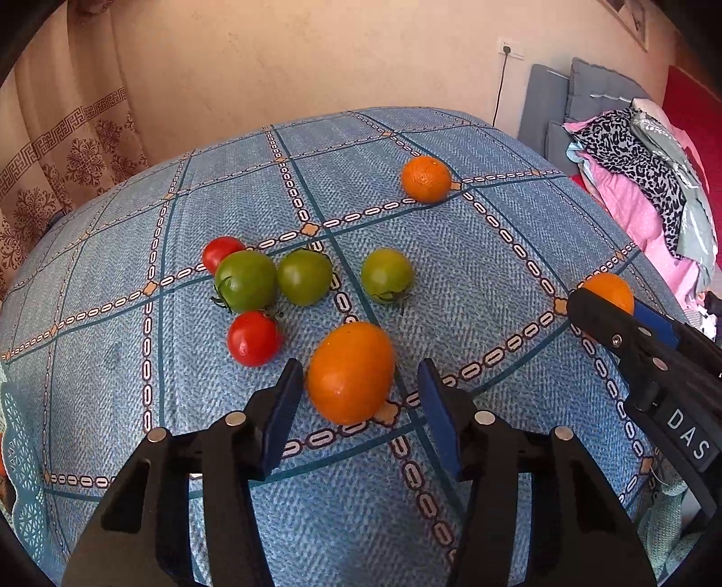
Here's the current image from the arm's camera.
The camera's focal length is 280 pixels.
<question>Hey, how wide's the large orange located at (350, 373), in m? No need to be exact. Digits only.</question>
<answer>0.04</answer>
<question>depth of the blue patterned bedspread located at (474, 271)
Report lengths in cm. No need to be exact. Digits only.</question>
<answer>16</answer>
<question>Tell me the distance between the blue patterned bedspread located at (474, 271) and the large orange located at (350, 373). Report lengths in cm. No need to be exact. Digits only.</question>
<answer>11</answer>
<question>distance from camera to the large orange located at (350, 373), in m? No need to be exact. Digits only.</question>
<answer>0.10</answer>
